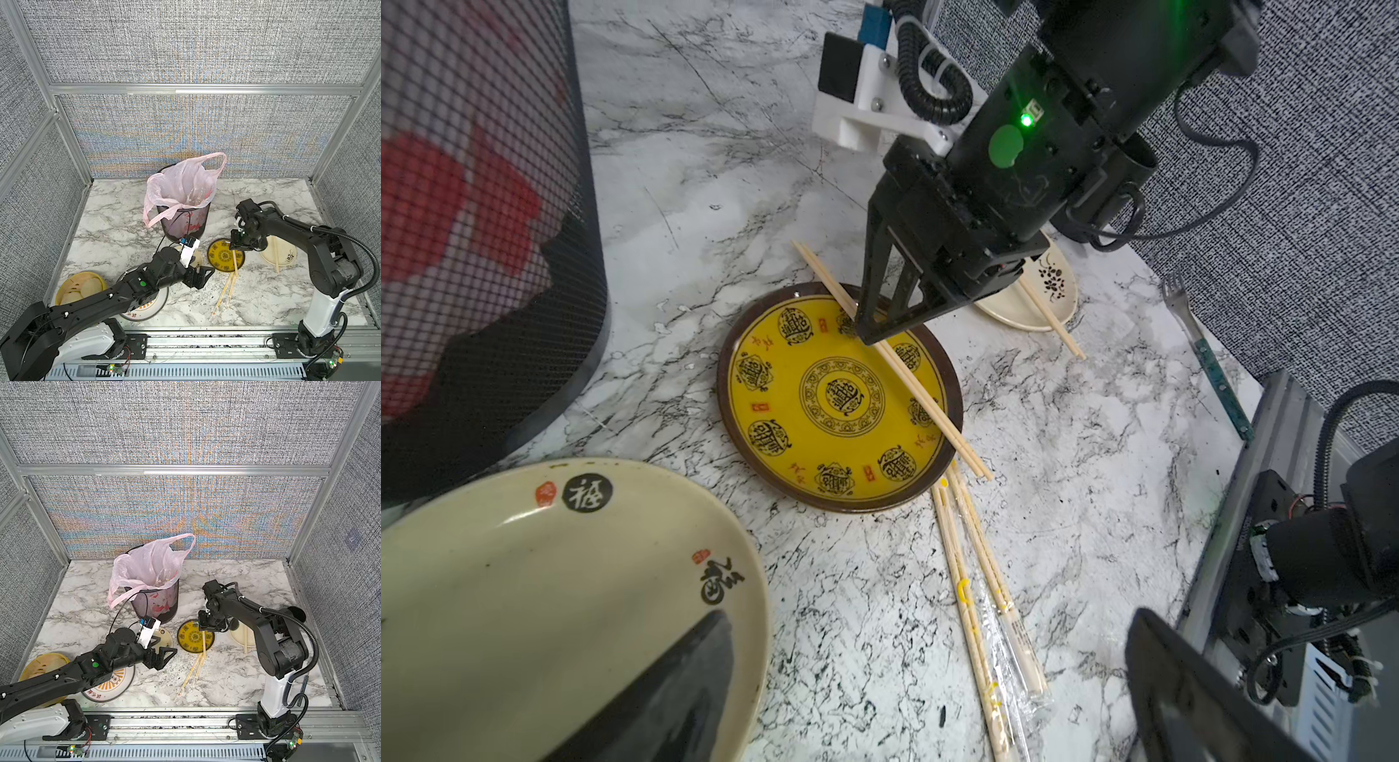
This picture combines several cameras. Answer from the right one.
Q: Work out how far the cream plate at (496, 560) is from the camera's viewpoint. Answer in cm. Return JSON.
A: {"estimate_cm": 16.7}
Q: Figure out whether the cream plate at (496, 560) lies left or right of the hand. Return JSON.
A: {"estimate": "left"}
